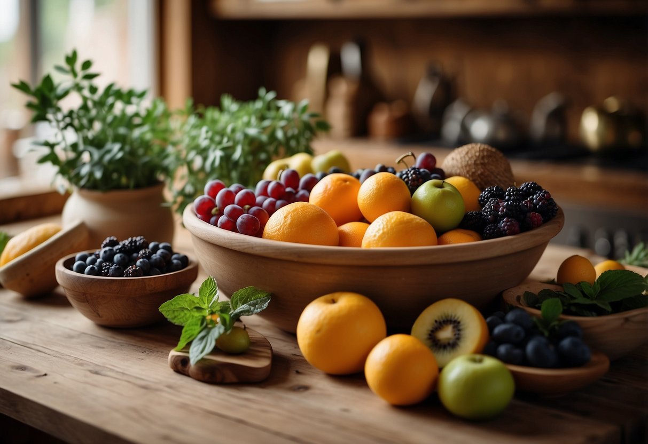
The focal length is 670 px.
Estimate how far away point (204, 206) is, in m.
1.10
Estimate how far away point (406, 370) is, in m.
0.81
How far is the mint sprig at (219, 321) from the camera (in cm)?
95.1
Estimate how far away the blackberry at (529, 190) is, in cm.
106.2
